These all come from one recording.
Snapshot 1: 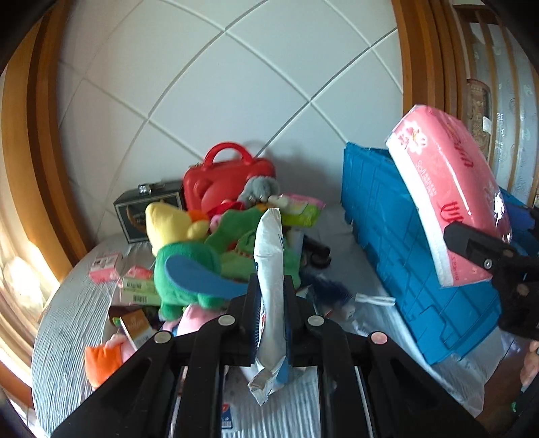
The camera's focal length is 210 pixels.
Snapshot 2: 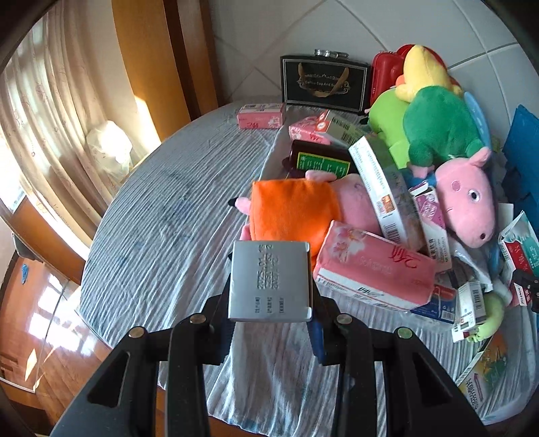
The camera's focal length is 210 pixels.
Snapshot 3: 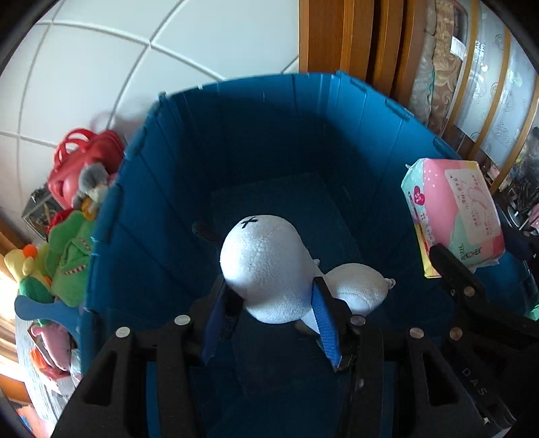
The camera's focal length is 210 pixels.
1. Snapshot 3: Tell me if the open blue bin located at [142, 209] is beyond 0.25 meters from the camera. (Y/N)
N
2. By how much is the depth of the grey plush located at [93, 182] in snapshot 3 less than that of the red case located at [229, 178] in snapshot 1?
0.221 meters
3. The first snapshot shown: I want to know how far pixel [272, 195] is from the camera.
Approx. 0.504 meters
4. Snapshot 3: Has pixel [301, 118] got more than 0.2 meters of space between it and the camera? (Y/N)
Y
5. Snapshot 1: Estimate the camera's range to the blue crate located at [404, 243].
Approx. 0.318 meters
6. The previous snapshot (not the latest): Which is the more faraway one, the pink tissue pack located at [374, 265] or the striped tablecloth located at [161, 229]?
The striped tablecloth
